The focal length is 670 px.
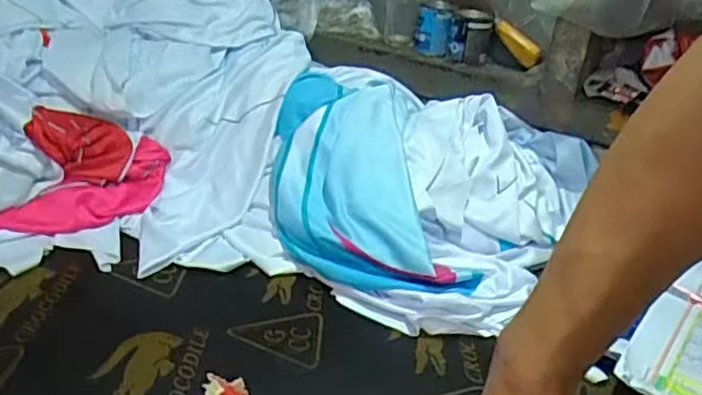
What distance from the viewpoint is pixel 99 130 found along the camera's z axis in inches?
30.36

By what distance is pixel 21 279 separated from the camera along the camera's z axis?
0.63 m

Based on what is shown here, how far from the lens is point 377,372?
1.882 feet

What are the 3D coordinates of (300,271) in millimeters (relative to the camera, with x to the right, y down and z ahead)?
(-53, 78, 700)

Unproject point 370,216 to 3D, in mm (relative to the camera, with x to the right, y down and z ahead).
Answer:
(20, 19, 691)

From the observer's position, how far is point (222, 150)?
81.4cm

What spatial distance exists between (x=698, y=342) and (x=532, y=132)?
30.4 cm

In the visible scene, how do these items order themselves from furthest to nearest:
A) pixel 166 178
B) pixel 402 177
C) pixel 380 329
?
pixel 166 178
pixel 402 177
pixel 380 329

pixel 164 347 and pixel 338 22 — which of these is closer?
pixel 164 347

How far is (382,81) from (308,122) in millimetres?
123

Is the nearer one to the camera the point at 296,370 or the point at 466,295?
the point at 296,370

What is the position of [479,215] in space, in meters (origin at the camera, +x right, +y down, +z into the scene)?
(0.144, 0.020, 0.749)

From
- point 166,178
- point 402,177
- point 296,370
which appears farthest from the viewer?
point 166,178

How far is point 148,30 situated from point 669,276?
28.47 inches

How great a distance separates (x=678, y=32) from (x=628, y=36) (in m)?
0.06

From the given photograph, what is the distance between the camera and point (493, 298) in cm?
65.5

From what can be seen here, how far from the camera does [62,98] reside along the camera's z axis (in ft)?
2.65

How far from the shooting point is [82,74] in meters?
0.85

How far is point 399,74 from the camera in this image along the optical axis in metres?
0.88

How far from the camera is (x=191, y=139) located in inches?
32.34

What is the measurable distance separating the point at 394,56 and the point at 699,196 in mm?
601

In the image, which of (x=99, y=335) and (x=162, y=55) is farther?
(x=162, y=55)

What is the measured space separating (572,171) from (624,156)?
43.7cm
